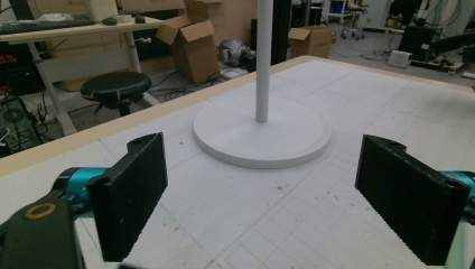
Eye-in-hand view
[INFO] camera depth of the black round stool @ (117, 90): 106.3 cm
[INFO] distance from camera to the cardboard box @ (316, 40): 285.8 cm
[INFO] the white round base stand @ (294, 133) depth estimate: 34.0 cm
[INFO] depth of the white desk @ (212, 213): 23.7 cm
